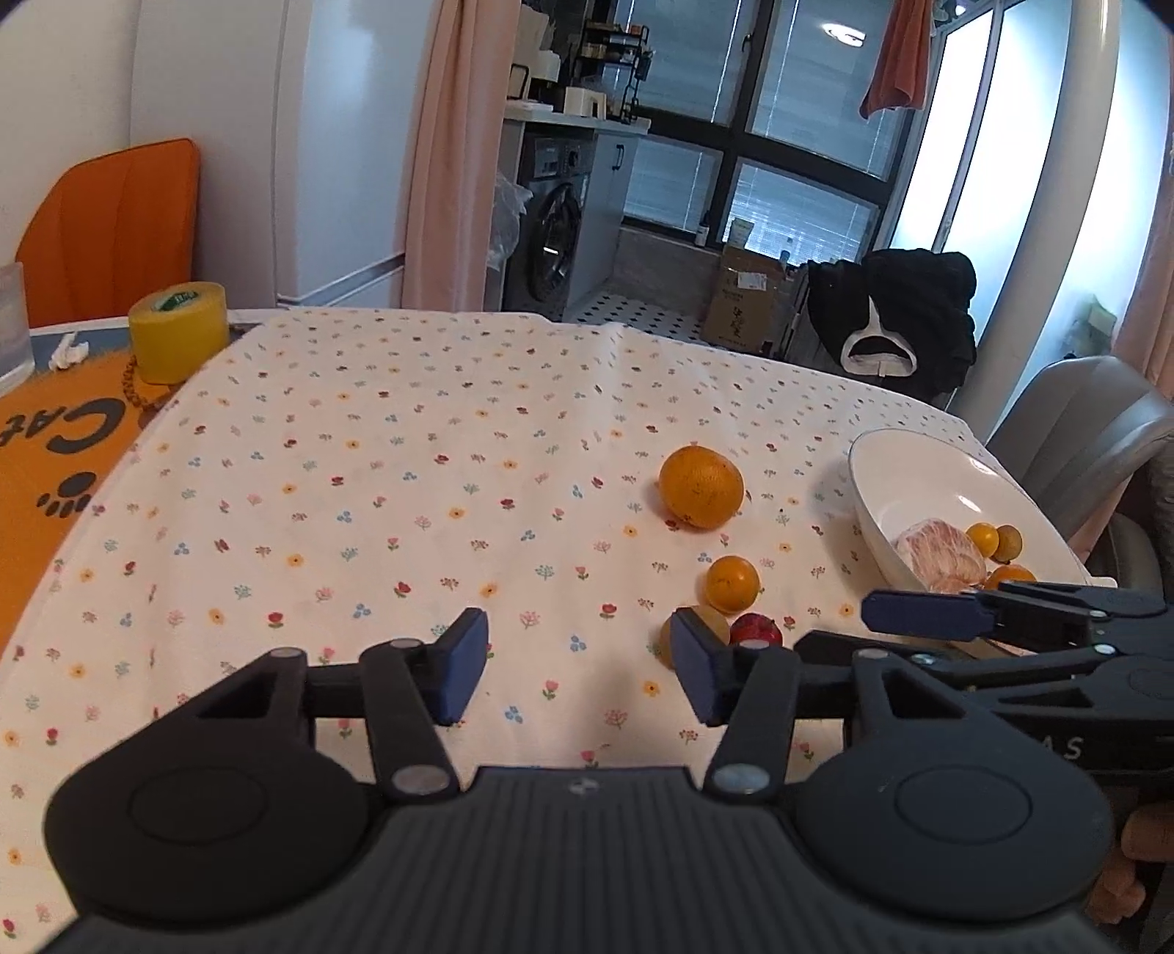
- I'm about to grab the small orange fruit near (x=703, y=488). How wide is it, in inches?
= 1.8
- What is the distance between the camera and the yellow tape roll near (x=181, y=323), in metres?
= 0.290
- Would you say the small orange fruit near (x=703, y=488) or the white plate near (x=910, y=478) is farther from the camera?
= white plate
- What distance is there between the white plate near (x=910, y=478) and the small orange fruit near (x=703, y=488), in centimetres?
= 18.2
